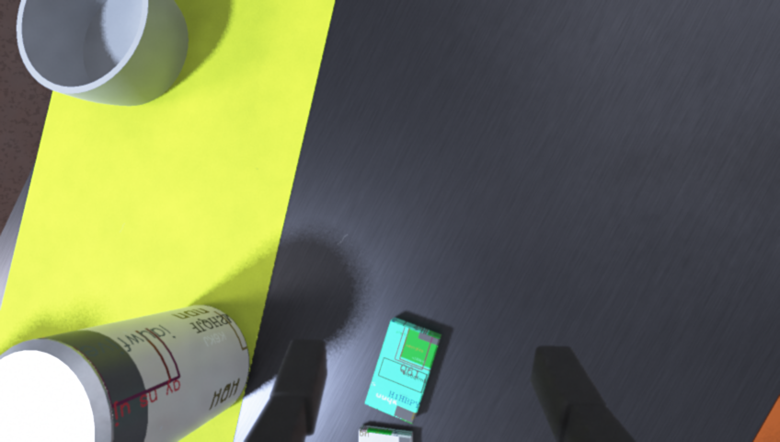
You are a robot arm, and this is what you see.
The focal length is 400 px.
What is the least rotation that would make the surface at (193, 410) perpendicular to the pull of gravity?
roughly 90 degrees
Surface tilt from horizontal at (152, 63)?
roughly 84 degrees
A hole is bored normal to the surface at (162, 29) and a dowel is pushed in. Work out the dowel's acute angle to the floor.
roughly 5 degrees
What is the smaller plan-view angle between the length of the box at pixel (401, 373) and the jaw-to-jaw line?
roughly 74 degrees
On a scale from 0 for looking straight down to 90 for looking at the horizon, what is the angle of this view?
roughly 12 degrees
